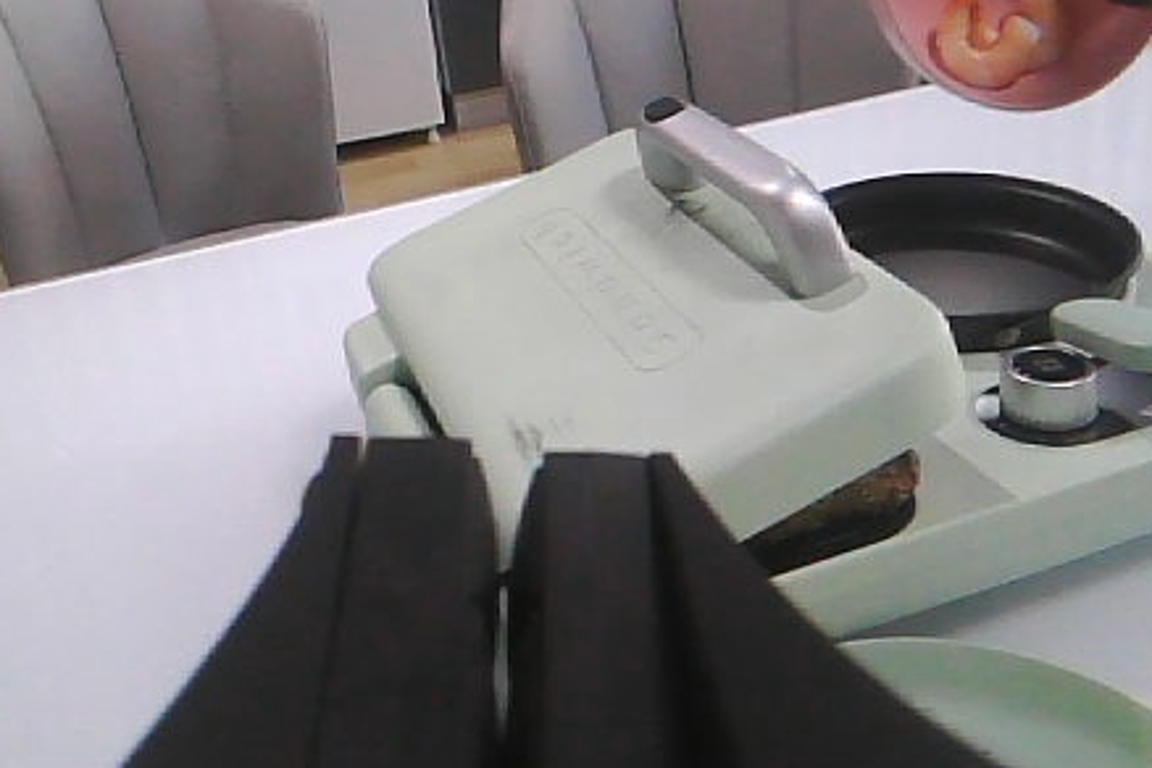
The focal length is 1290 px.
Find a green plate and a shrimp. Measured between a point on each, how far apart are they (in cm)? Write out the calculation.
Green plate: pixel (1050, 724), depth ≈ 41.5 cm
Shrimp: pixel (984, 56), depth ≈ 54.3 cm
Difference across the image ≈ 23.2 cm
Depth difference = 54.3 − 41.5 = 12.8 cm
Straight-line distance = √(difference across the image² + depth difference²) = √(23.2² + 12.8²) = 26.5 cm
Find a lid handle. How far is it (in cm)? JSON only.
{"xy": [687, 148], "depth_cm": 50.2}
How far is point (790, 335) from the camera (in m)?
0.436
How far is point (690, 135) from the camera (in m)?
0.508
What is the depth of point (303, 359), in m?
0.744
